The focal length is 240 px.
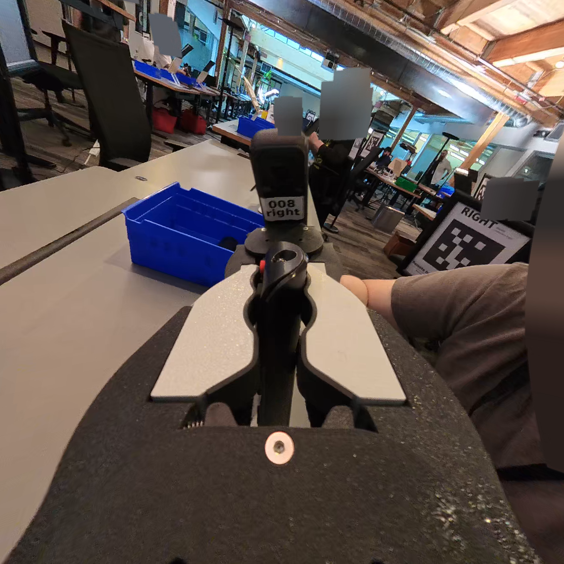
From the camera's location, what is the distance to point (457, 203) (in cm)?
70.5

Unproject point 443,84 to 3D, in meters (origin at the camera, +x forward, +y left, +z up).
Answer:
(4.876, -3.326, 4.064)

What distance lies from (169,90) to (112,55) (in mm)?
3391

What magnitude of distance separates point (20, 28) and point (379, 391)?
1130mm

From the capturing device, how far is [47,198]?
0.488 m

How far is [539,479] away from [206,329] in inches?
15.60

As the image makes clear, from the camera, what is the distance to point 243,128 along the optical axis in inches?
70.78

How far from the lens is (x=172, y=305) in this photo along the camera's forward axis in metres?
0.394

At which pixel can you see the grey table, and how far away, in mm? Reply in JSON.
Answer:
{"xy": [76, 320], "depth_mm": 315}

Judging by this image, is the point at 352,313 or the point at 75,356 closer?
the point at 352,313

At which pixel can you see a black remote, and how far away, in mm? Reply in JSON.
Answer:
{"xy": [279, 335], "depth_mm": 113}

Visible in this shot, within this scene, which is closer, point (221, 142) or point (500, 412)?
point (500, 412)

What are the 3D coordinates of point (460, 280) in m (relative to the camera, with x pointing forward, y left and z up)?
(0.362, -0.273, 0.003)

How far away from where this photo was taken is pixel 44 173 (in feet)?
5.872

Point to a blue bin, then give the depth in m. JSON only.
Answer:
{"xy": [180, 241], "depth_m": 0.391}

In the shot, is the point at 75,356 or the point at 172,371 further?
the point at 75,356

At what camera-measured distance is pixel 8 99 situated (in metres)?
0.633

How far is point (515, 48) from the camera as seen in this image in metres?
3.955

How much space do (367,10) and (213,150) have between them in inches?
209.51

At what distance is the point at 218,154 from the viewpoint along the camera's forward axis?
4.746 ft
